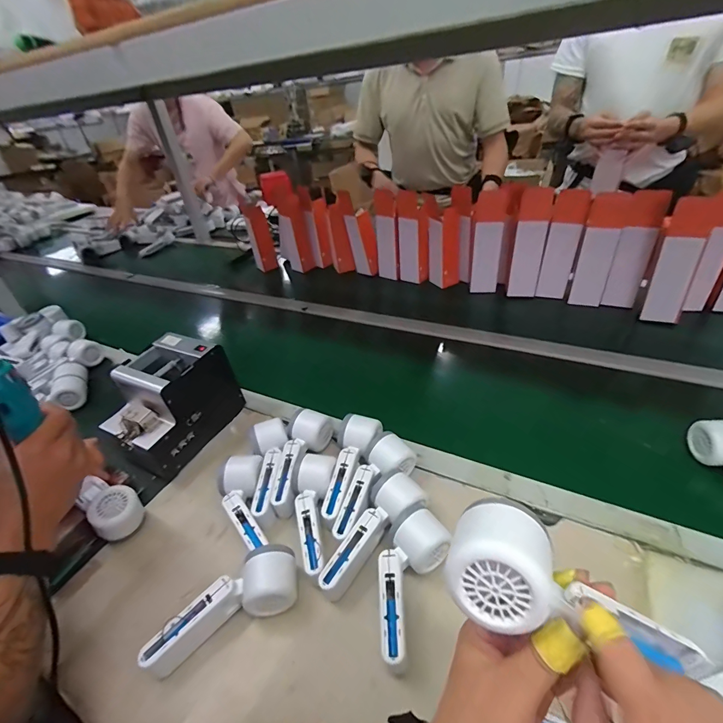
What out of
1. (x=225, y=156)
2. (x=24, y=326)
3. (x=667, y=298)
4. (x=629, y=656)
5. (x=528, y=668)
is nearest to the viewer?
(x=629, y=656)

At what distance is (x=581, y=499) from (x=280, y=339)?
1003 mm

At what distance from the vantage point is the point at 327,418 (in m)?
0.603

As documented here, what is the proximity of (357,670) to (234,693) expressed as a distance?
0.119 meters

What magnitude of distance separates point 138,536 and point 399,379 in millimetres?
953

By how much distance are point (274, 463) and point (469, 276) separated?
2.259 ft

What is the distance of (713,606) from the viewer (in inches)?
14.65

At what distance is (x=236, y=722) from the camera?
0.348 metres

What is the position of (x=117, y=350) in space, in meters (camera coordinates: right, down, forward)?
(-0.553, -0.024, 0.862)

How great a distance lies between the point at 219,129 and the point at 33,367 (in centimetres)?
117.9

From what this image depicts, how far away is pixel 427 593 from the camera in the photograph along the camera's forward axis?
42.8 cm

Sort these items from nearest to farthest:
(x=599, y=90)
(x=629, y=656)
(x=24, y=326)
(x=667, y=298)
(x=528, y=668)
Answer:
(x=629, y=656) < (x=528, y=668) < (x=667, y=298) < (x=24, y=326) < (x=599, y=90)

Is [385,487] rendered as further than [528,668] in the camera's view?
Yes

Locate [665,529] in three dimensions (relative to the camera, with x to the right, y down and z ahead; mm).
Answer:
(358, 199, 448)

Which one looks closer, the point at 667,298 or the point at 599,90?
the point at 667,298

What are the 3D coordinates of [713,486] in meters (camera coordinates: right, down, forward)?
(0.452, 0.161, 0.488)

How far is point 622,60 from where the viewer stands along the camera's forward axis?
100.3cm

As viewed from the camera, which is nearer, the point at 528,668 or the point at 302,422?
the point at 528,668

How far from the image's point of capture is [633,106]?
1.046 meters

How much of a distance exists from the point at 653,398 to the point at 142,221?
1784 mm

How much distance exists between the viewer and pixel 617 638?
7.34 inches

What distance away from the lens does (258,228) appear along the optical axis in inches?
43.50

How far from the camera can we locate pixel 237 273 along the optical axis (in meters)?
1.263
